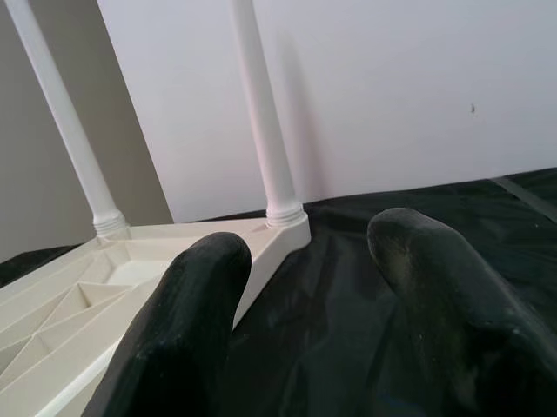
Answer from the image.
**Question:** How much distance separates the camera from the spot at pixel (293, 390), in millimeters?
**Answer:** 229 millimeters from the camera.

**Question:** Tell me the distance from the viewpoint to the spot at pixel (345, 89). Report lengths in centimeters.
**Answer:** About 50.0 centimeters.

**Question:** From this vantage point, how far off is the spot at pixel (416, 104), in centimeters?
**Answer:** Around 47.9 centimeters.

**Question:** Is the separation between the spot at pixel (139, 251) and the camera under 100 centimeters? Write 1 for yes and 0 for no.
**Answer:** 1

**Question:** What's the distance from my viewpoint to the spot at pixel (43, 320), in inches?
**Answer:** 13.3 inches.

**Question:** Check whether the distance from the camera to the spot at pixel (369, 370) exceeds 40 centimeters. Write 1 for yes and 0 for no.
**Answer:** 0

